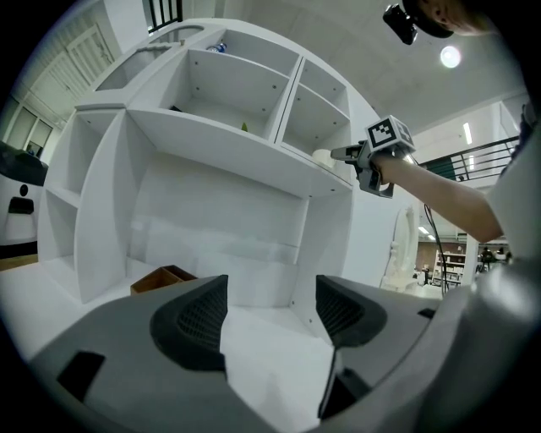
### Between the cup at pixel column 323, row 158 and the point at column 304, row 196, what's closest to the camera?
the cup at pixel column 323, row 158

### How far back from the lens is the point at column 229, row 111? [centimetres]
approx. 47 centimetres

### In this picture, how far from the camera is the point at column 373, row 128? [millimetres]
approx. 189 millimetres

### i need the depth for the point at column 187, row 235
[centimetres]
approx. 43 centimetres

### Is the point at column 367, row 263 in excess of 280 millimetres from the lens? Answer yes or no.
yes

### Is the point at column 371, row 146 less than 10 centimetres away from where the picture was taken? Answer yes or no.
no

